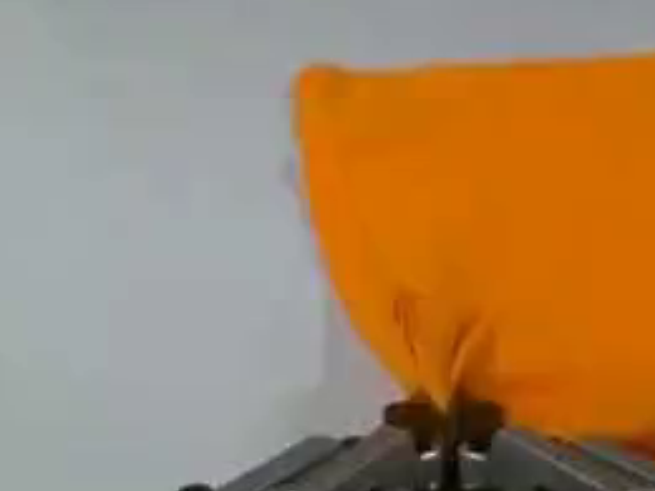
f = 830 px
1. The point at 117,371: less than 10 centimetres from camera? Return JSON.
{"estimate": false}
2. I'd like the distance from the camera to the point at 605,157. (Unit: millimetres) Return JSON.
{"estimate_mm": 377}
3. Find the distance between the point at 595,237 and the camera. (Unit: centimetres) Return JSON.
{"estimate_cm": 32.6}
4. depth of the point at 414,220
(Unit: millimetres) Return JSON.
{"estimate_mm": 339}
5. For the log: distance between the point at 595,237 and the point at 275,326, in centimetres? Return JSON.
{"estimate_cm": 13.2}
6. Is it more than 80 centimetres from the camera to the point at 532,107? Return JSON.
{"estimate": false}
